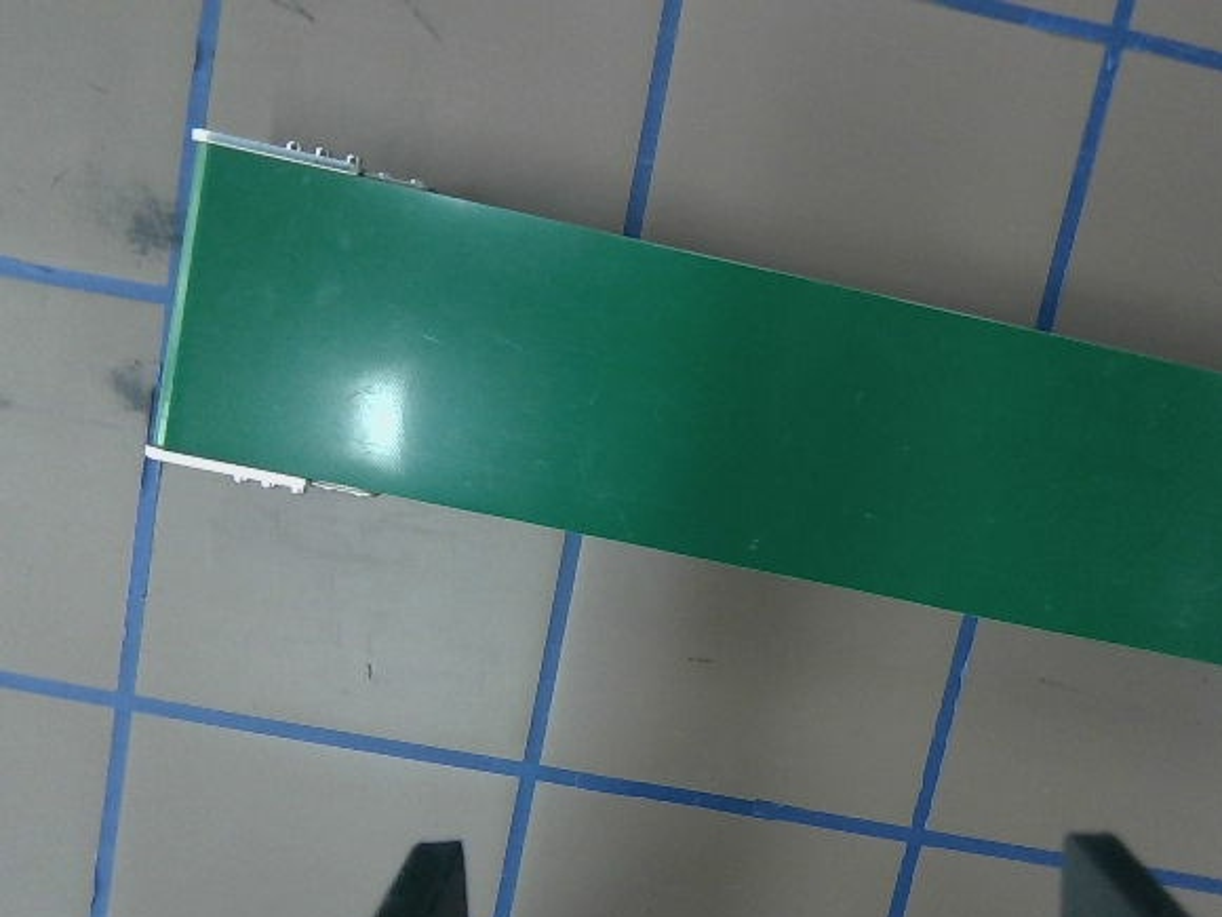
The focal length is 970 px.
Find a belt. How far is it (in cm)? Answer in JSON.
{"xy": [738, 422], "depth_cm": 48.9}
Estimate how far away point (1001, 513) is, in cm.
49.9
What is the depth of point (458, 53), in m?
0.529
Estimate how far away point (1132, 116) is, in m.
0.547
